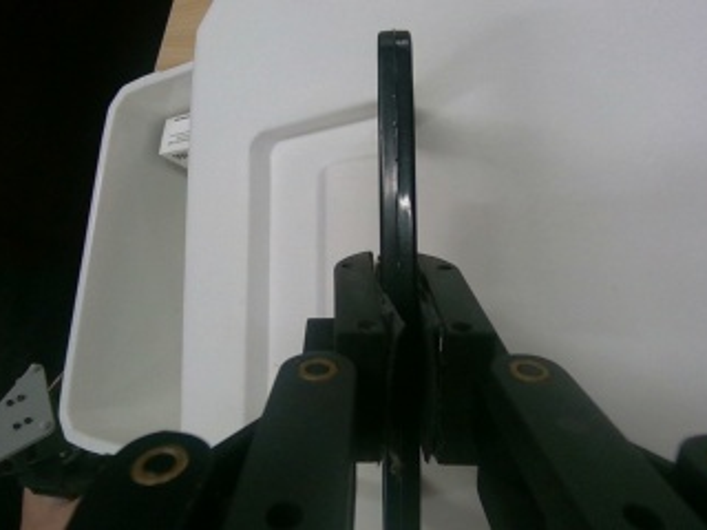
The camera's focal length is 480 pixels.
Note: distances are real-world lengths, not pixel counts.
<question>I'm wondering how far the point at (12, 263) is from the point at (100, 418).</question>
<answer>0.937 m</answer>
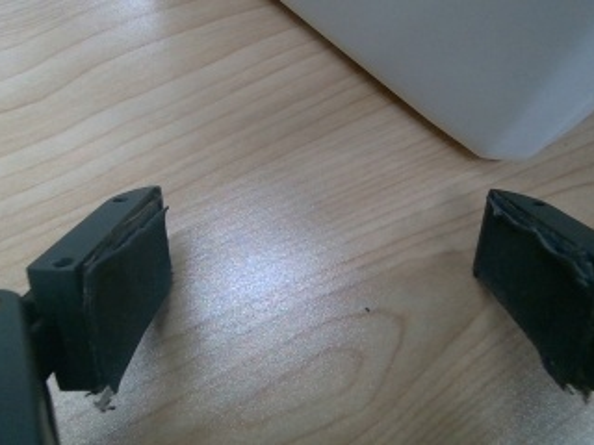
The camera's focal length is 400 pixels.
<question>I'm wondering how far the point at (127, 156) is from the point at (56, 317).</question>
<answer>0.065 m</answer>
